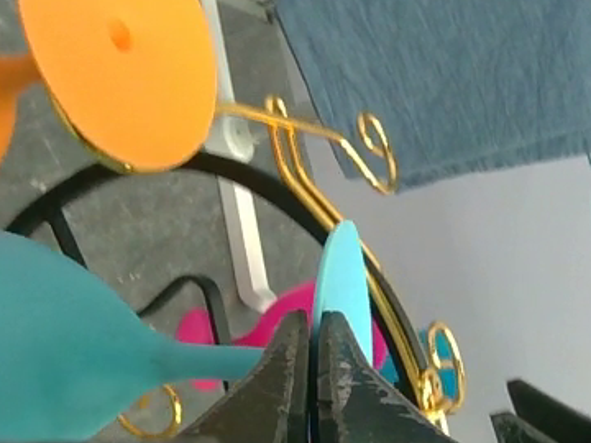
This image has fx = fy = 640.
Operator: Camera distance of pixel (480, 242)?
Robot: about 32.9 inches
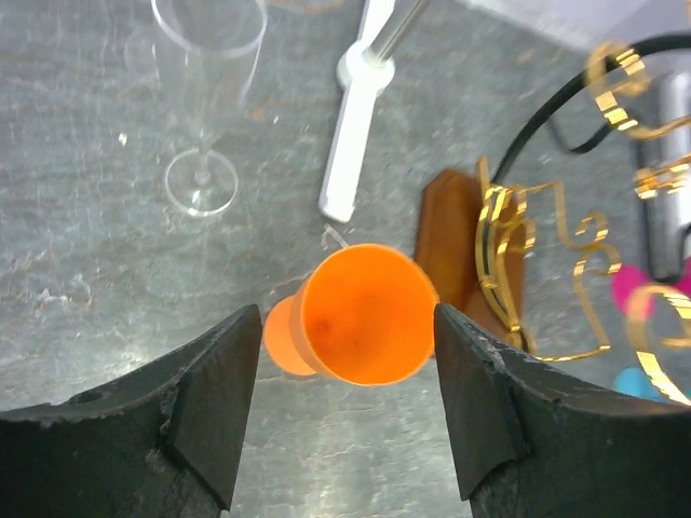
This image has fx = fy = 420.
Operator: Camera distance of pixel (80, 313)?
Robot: about 13.1 inches
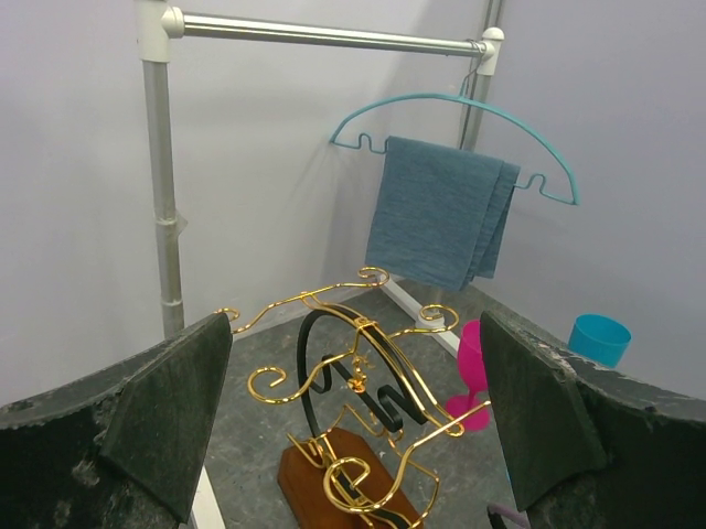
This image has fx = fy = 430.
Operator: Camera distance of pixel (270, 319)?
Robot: about 34.0 inches
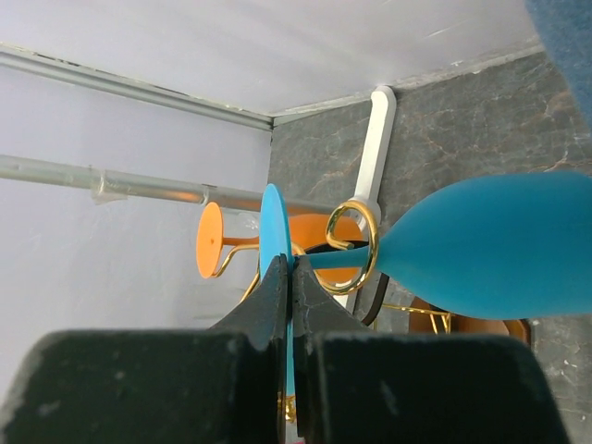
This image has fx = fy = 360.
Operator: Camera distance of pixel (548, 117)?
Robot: about 13.4 inches
